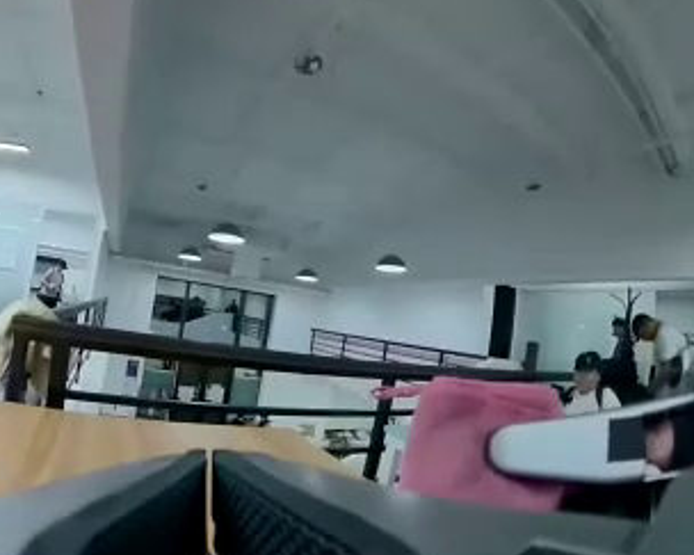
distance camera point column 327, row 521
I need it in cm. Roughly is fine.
Roughly 7 cm
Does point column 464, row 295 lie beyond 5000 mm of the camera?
Yes
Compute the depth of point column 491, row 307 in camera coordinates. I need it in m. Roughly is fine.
Roughly 6.38 m
